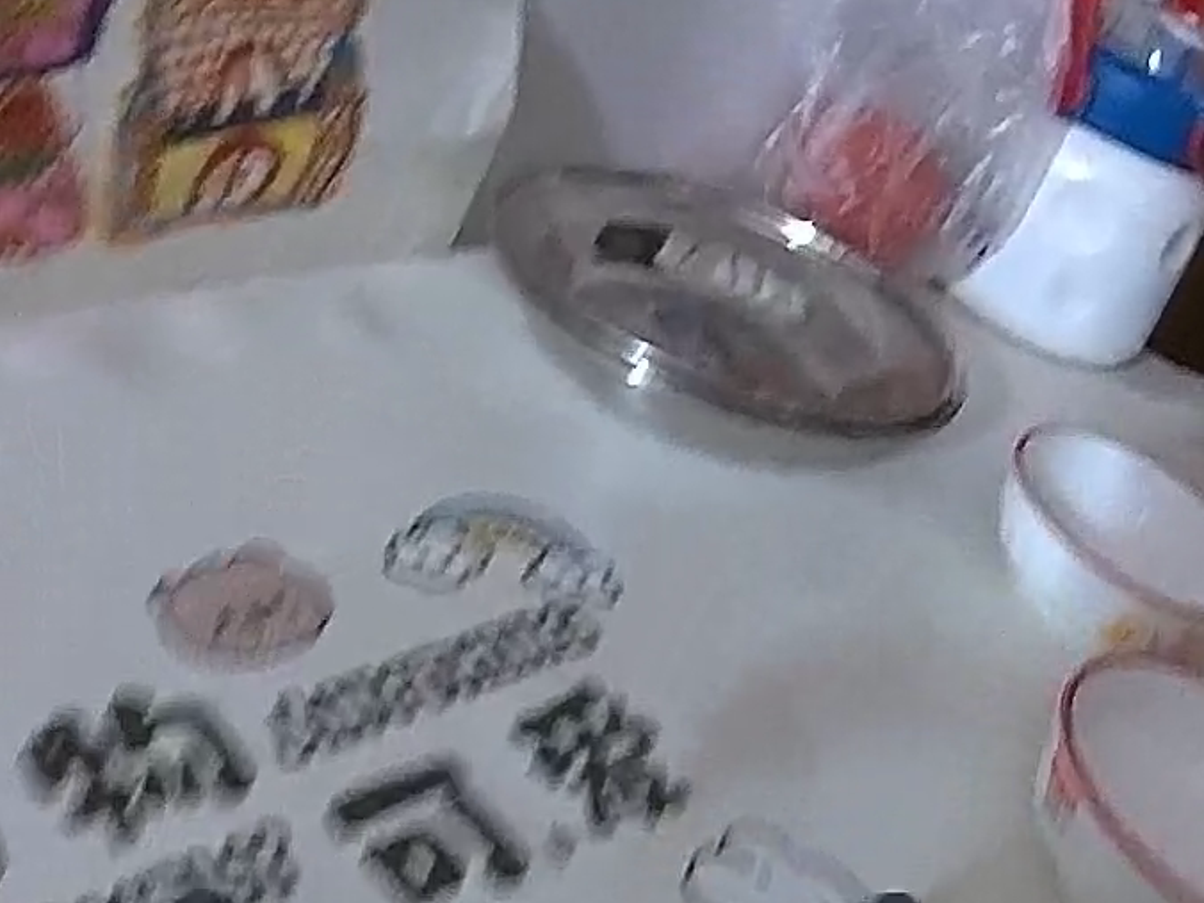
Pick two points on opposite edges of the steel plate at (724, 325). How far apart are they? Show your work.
True size ≈ 16.2 cm
Edge pixels: (490, 227), (961, 379)
Size in pixels = √((961 - 490)² + (379 - 227)²) = 495 px
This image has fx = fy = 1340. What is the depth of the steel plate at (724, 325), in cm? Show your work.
Depth = focal length · true size / size in pixels = 1340 · 16.2 / 495 = 43.9 cm
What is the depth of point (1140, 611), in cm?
34.8
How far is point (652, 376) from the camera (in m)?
0.37
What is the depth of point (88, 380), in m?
0.34
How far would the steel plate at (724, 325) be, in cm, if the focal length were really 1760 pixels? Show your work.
Depth = focal length · true size / size in pixels = 1760 · 16.2 / 495 = 57.6 cm
